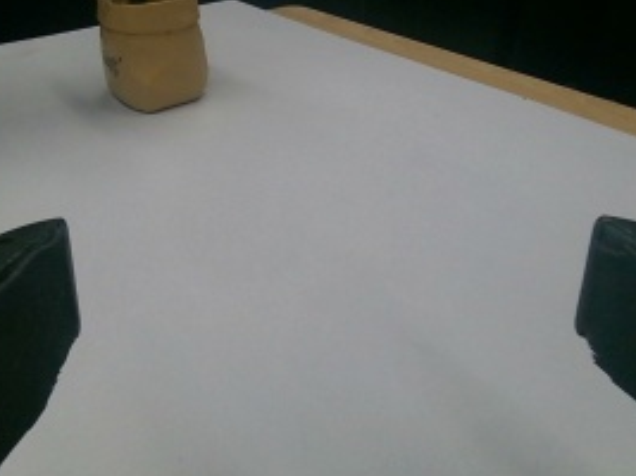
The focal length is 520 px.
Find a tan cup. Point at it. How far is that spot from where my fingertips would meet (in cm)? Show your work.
Where the fingertips would meet: pixel (318, 229), depth: about 11.2 cm
Tan cup: pixel (151, 32), depth: about 34.8 cm
Forward = object depth - fingertip depth = 34.8 - 11.2 = 23.6 cm
Right of the fingertips: about -9.4 cm
Down from the fingertips: about -11.9 cm
Distance = sqrt(forward^2 + right^2 + down^2) = sqrt(23.6^2 + (-9.4)^2 + (-11.9)^2) = 28.1 cm
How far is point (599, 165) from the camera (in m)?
0.316
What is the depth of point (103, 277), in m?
0.234
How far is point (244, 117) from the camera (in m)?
0.374
